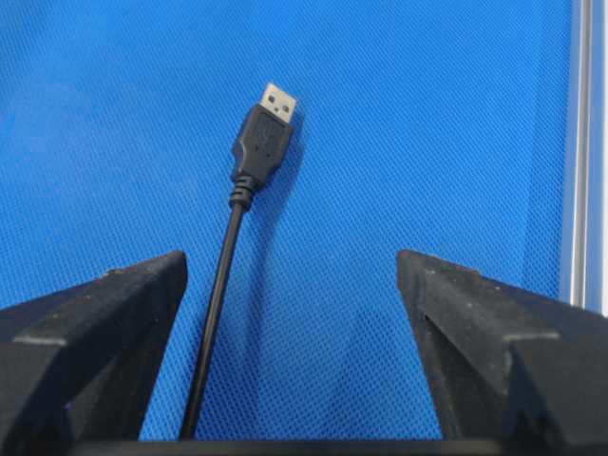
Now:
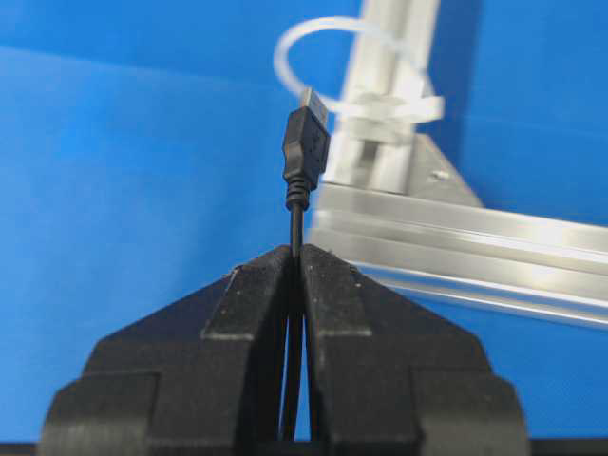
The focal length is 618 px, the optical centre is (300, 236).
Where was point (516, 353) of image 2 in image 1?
out of view
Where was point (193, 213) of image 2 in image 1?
out of view
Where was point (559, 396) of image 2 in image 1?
out of view
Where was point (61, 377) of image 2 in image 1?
out of view
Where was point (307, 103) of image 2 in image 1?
moved
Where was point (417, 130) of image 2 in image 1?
out of view
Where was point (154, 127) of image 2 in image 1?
out of view
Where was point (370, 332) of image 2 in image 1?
on the gripper
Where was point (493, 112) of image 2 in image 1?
out of view
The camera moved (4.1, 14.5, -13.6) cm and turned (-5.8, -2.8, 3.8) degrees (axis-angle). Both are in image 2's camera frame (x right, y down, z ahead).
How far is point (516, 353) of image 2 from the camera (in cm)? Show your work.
Match in image 1: out of view, so can't triangulate
Depth by eye ≈ 22.8 cm
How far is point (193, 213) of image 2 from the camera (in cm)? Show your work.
Match in image 1: out of view, so can't triangulate
Depth by eye ≈ 25.9 cm
